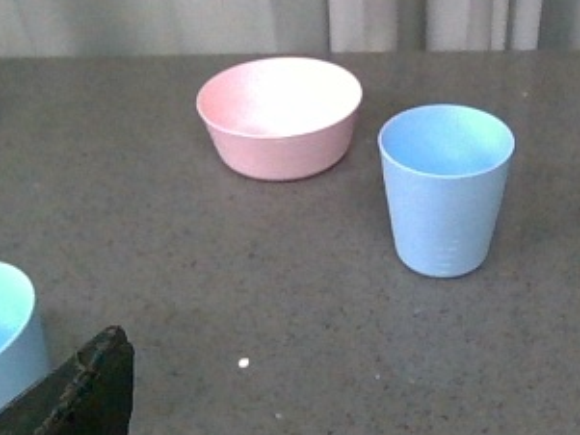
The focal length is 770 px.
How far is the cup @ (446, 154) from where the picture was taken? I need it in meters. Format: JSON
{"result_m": 0.47}
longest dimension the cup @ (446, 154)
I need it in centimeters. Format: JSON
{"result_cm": 10}
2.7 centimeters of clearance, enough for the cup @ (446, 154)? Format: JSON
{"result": false}
